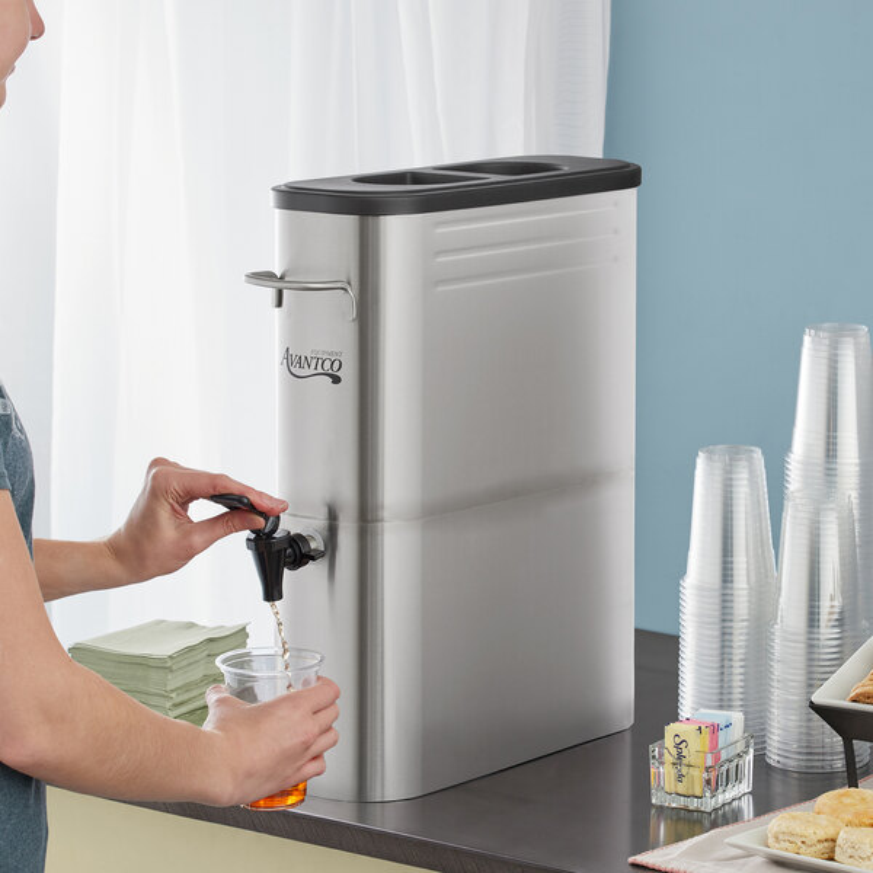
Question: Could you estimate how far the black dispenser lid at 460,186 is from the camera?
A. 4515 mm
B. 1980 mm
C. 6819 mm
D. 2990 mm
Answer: B

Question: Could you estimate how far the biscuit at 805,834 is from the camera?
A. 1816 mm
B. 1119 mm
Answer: A

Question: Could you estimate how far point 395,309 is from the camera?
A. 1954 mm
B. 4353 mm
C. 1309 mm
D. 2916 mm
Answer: A

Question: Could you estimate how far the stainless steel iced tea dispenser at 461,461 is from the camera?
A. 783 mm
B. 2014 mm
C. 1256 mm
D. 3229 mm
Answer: B

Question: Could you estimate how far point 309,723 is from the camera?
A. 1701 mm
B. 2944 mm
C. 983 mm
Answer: A

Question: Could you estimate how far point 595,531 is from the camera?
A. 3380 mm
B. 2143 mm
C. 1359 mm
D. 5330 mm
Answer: B

